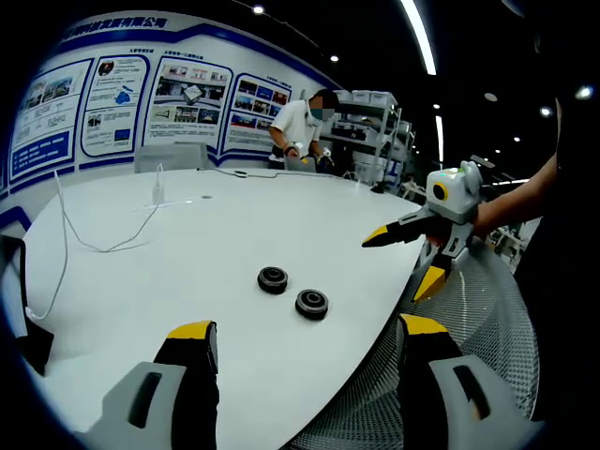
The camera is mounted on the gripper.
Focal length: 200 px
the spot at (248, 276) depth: 0.29 meters
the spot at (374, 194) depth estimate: 1.38 meters
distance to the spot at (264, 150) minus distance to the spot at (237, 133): 0.46 meters
